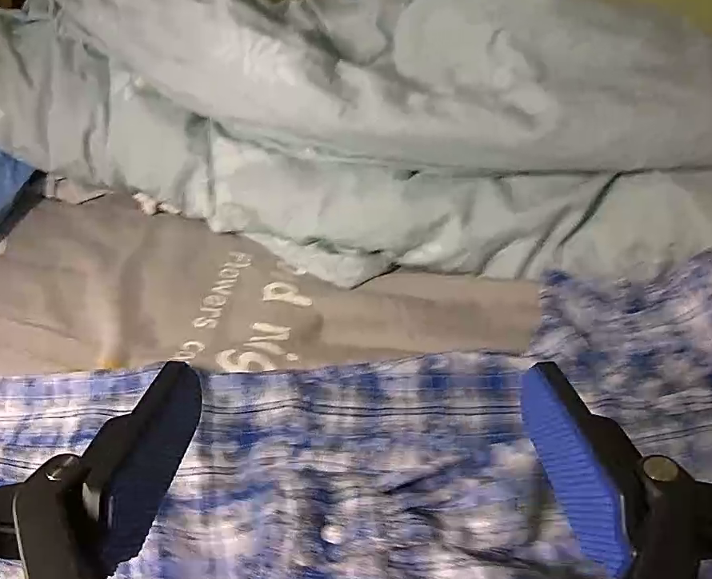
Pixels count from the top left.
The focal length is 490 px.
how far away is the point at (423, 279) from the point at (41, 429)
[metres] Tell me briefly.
About 0.327 metres, straight-line.
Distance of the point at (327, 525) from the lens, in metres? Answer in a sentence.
It's about 0.253 metres away.
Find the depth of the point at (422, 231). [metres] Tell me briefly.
Around 0.417 metres.
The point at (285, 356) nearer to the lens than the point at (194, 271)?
Yes.
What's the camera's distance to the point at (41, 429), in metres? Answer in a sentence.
The depth is 0.269 metres.
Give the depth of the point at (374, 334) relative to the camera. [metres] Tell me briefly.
Around 0.381 metres.
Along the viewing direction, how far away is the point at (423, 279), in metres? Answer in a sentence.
It's roughly 0.426 metres from the lens.
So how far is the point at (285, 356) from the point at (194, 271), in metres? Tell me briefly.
Roughly 0.141 metres.
